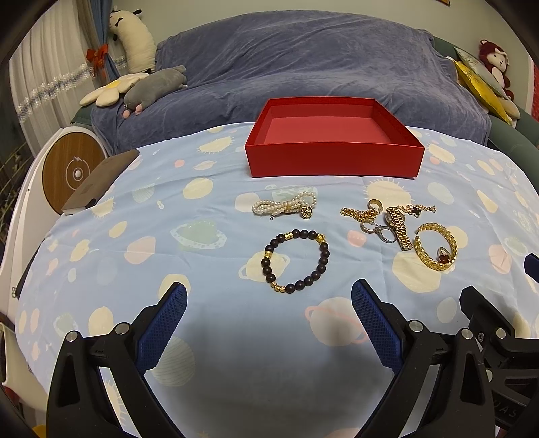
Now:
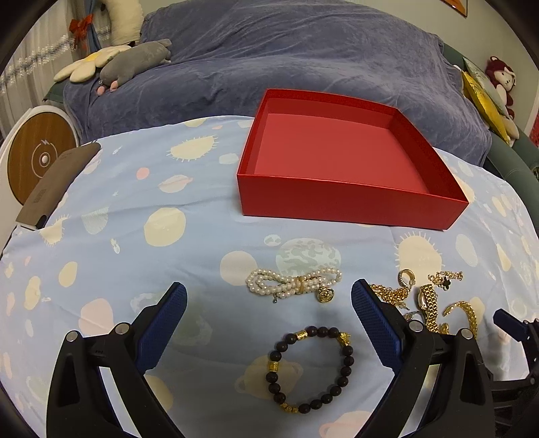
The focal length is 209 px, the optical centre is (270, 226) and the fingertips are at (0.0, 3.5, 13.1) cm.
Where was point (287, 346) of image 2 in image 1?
[277, 244]
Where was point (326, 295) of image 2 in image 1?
[306, 212]
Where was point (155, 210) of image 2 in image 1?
[190, 180]
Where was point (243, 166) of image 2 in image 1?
[249, 144]
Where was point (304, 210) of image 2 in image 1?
[296, 169]
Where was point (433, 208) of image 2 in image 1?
[395, 157]
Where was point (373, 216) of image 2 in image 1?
[347, 168]
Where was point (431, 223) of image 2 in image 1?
[396, 170]
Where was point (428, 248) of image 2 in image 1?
[396, 189]
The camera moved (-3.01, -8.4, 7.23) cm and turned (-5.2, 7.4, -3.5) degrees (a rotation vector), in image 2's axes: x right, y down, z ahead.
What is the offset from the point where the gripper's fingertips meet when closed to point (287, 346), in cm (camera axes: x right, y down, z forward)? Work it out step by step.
Match in image 1: (277, 244)
Lens distortion: too large to triangulate
Estimated depth ≈ 12.4 cm
Right of the camera ≈ 1.1 cm
Down from the camera ≈ 8.1 cm
From the fingertips = (right, down, depth) - fingertips = (1.1, 8.1, 12.4) - (0.0, 3.5, 13.1) = (1.1, 4.6, -0.7) cm
Would closing now pinch that exact spot? no
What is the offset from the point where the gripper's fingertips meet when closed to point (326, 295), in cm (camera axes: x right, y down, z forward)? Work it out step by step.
Match in image 1: (306, 212)
Lens distortion: small
With the camera's turn undone = (306, 212) rotated by (5.2, -7.4, 3.5) degrees = (280, 195)
Parallax in y = 195 - 295 = -100 px
Pixels from centre = 195 - 226 = -31 px
Depth = (focal length · move down - pixels from centre · move ahead) / parallax = (209 · (-8.4) - (-31) · 7.23) / (-100) = (-1755.6 - (-224.13)) / (-100) = -1531.47 / (-100) = 15.3 cm
Right of the camera ≈ 4.4 cm
Down from the camera ≈ 5.4 cm
From the fingertips = (right, down, depth) - fingertips = (4.4, 5.4, 15.3) - (0.0, 3.5, 13.1) = (4.4, 1.9, 2.2) cm
Would closing now pinch that exact spot? no
